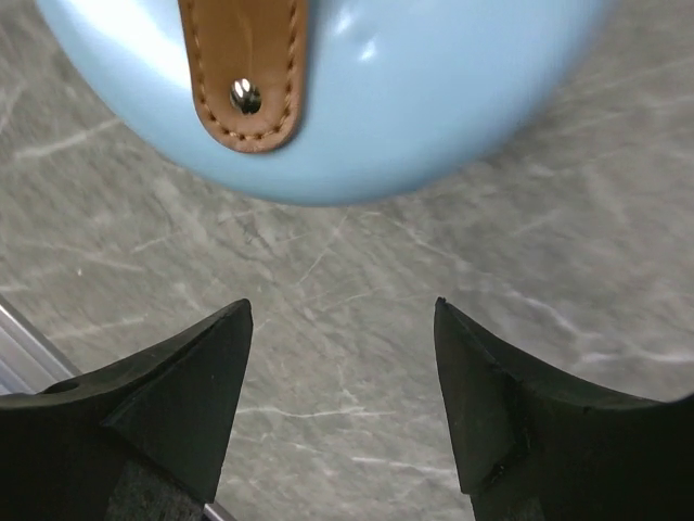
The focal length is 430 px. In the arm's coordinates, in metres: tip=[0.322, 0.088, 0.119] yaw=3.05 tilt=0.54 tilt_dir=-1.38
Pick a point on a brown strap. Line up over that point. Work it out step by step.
Brown strap: at (240, 40)
Where the gripper would land: (378, 225)
Error right in the image ≈ -0.001 m
Error up in the image ≈ 0.078 m
Image right, in the arm's axes = (cos(yaw), sin(yaw)) = (cos(3.05), sin(3.05)) = (-0.996, 0.091)
Image up, in the arm's axes = (-sin(yaw), cos(yaw)) = (-0.091, -0.996)
Move = error right * image right + error up * image up = -0.001 * (-0.996, 0.091) + 0.078 * (-0.091, -0.996) = (-0.006, -0.078) m
Goal = tip + move = (0.322, 0.088) + (-0.006, -0.078) = (0.316, 0.010) m
Distance to move = sqrt((-0.006)^2 + (-0.078)^2) = 0.078 m
Lined up already (within 0.02 m)? 0.078 >= 0.02, so no
